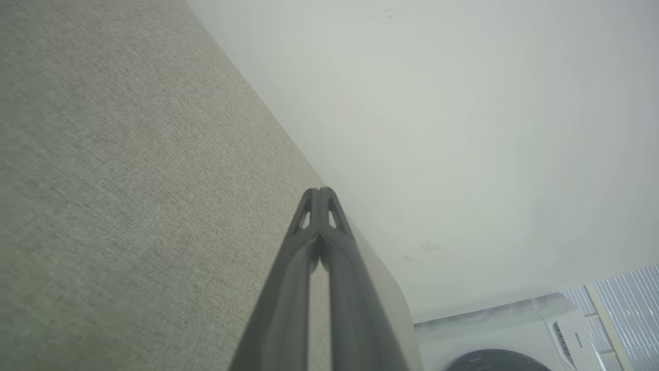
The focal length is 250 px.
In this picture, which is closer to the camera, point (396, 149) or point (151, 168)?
point (151, 168)

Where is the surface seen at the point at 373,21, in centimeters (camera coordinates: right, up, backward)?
(8.7, 31.0, -50.4)

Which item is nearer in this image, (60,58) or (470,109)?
(60,58)

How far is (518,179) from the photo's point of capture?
692 millimetres

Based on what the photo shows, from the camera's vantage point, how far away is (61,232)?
0.12 m

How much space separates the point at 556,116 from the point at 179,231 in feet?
2.60

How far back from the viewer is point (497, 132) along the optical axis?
2.035 ft

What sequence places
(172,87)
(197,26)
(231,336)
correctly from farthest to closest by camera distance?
(197,26)
(172,87)
(231,336)

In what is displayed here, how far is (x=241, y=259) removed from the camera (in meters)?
0.21

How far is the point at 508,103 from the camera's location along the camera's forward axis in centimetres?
58.1

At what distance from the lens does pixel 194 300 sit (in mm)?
168

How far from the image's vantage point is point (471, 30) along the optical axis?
1.651 feet

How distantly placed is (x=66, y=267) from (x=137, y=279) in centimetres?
3.5

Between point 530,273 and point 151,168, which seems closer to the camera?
point 151,168

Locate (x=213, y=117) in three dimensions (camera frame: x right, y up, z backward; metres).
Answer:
(-0.121, 0.062, -0.263)

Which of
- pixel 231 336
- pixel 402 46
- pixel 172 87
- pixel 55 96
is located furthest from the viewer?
pixel 402 46

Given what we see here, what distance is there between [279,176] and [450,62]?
45.7 cm

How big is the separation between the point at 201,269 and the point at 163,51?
20.7cm

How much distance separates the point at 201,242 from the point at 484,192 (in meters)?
0.76

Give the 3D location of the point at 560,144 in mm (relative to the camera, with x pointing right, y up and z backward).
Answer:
(589, 82, -630)

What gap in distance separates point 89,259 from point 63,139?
70 mm

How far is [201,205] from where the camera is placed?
203mm

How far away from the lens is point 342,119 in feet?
2.04
